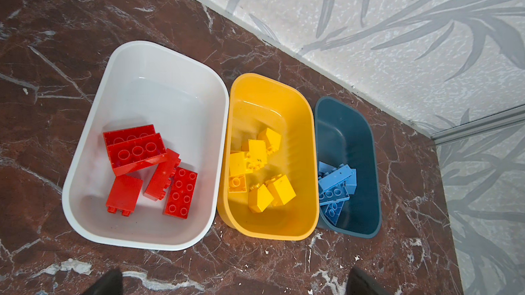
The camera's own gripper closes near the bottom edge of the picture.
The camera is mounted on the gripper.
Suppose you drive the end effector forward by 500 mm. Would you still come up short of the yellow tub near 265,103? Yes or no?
No
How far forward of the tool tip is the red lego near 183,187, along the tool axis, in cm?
20.5 cm
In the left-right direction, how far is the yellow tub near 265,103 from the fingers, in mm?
Right by 66 mm
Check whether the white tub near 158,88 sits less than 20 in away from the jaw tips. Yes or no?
Yes
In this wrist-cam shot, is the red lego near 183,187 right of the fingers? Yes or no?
No
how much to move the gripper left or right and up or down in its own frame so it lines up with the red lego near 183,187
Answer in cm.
Left by 6.9 cm; down by 9.5 cm
